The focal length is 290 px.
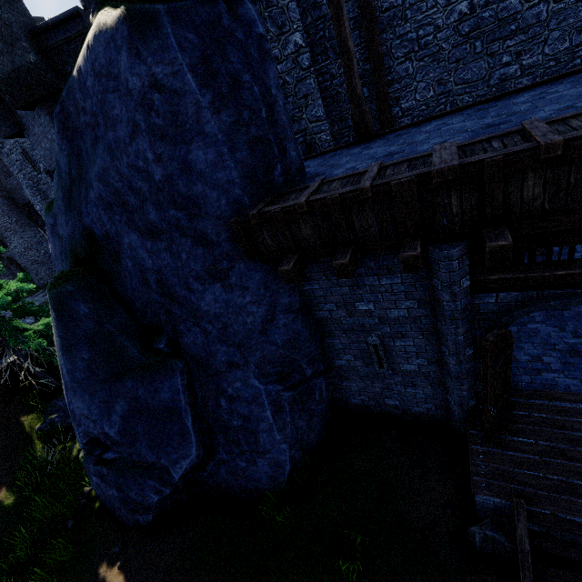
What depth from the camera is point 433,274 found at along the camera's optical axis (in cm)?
452

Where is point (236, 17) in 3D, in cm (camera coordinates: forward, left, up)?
(546, 102, 513)

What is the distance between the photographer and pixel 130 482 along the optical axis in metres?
6.87

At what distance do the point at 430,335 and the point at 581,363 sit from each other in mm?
3603

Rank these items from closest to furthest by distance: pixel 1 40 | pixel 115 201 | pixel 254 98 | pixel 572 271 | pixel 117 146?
pixel 572 271 < pixel 254 98 < pixel 117 146 < pixel 115 201 < pixel 1 40

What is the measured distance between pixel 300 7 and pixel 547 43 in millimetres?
6628

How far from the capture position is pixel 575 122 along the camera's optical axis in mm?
3406

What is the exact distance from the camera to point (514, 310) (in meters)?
4.40

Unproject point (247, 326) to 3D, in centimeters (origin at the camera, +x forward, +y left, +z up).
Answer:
(604, 90, -75)

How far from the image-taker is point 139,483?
680 centimetres

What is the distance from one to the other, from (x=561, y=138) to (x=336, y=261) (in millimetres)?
2799

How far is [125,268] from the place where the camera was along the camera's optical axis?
6668mm

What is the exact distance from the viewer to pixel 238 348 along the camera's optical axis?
20.2 ft

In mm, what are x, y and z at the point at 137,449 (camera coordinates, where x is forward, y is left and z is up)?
(6562, 3456, -3579)

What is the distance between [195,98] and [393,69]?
263 inches

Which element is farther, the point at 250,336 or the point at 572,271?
the point at 250,336

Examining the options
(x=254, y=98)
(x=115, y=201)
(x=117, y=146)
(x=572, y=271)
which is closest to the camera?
(x=572, y=271)

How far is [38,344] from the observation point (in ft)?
33.4

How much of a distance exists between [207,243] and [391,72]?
7.86 m

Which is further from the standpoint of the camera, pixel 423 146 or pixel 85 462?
pixel 85 462

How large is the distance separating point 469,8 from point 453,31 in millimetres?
491

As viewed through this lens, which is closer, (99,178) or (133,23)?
(133,23)

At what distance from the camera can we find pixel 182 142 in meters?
5.38
